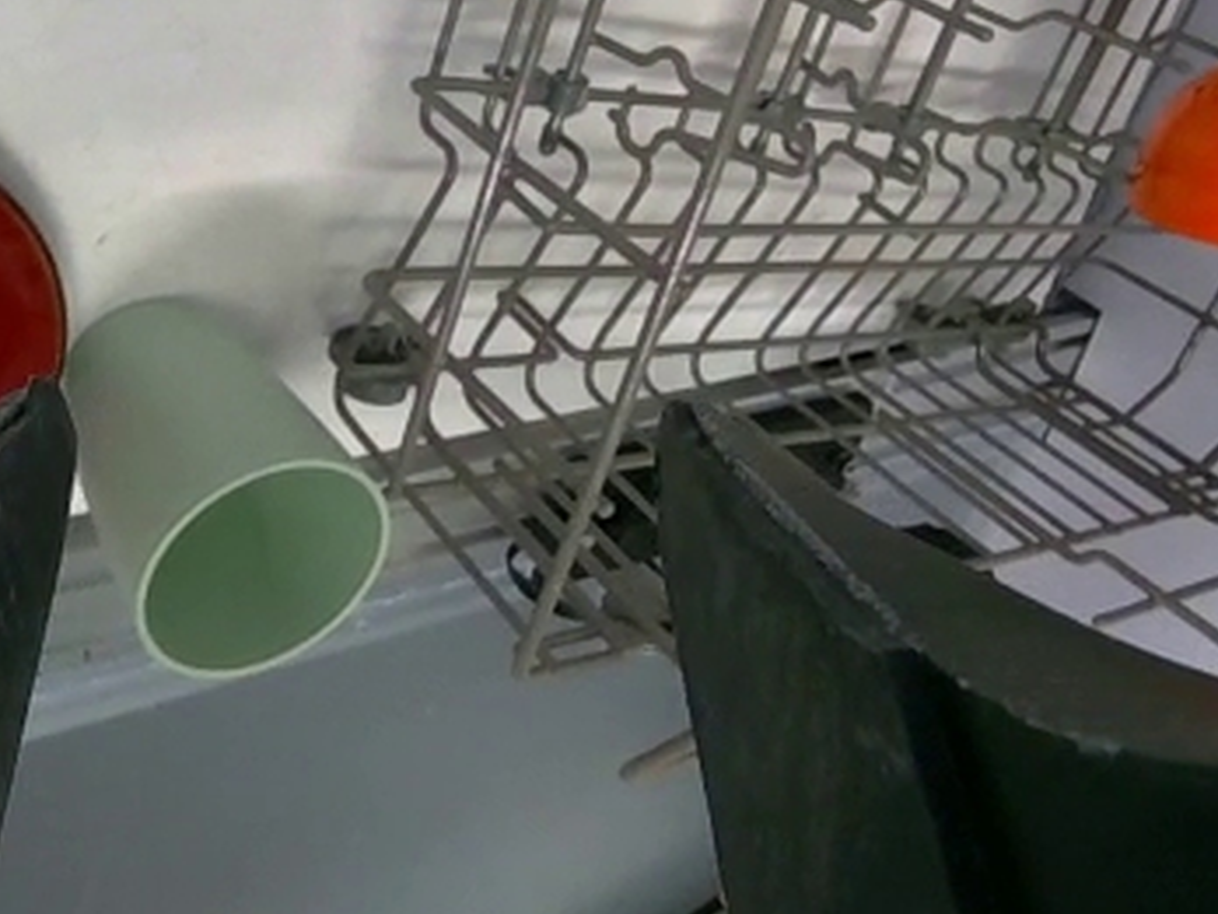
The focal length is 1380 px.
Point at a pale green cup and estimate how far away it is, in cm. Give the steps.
Location: (253, 530)
Edges: (150, 303), (297, 651)
Span in pixels = √((297 − 150)² + (651 − 303)²) = 378 px
Actual span ≈ 11.8 cm
Depth = focal length × actual span ÷ span in pixels = 1380 × 11.8 ÷ 378 = 43.1 cm
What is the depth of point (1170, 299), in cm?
68.3
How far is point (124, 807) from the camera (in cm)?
56.9
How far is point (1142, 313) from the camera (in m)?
0.707
